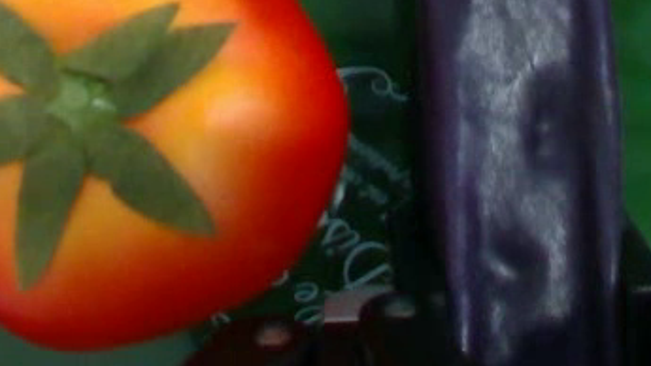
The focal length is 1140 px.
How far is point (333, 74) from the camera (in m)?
0.165
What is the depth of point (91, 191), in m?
0.148
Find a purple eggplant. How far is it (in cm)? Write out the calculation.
Pixel: (516, 82)
Endpoints: (420, 71), (612, 58)
Size in the image = √((612 - 420)² + (71 - 58)²) = 192 px
Real size ≈ 2.8 cm
Depth = focal length × real size / size in the image = 1140 × 2.8 / 192 = 16.6 cm
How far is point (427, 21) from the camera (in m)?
0.171
